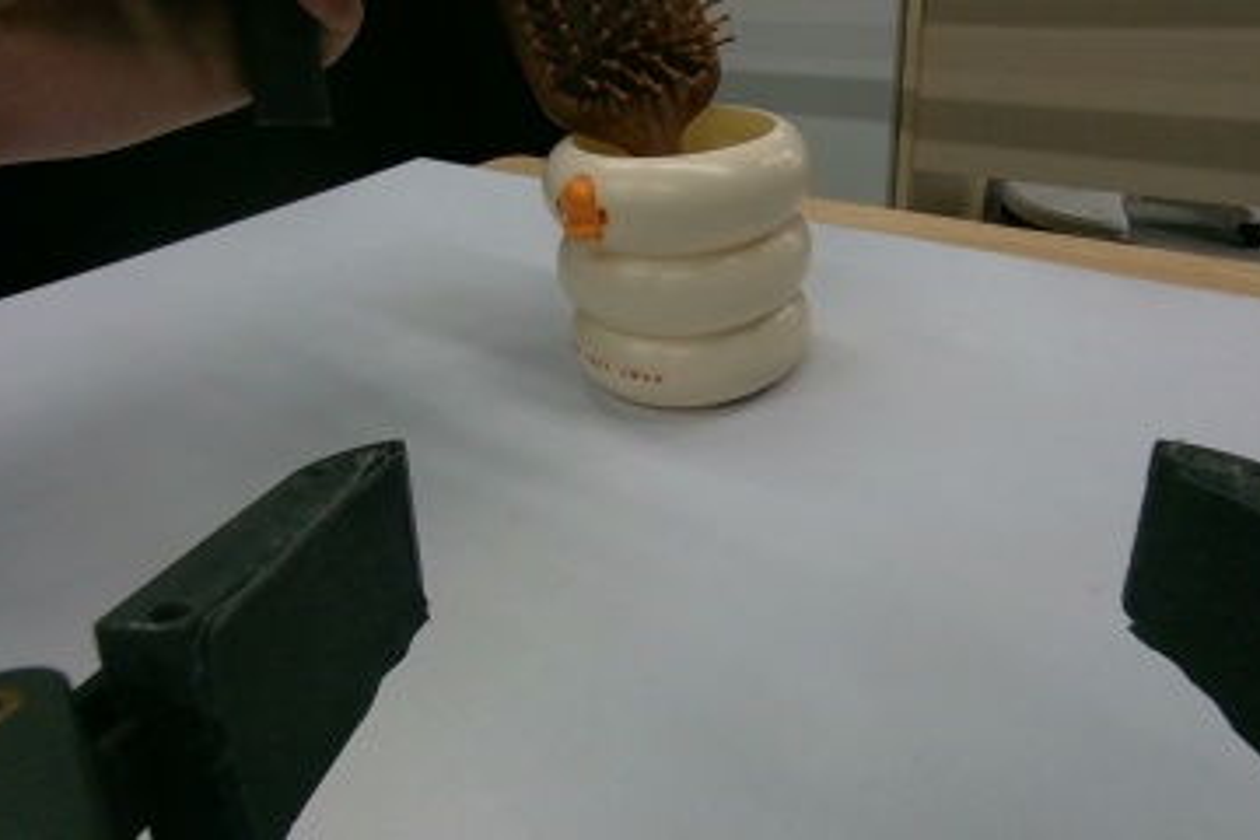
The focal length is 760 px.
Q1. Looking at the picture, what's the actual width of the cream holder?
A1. That'd be about 97 millimeters.

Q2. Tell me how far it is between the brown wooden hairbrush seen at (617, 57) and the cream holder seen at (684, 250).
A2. Somewhere around 80 millimeters.

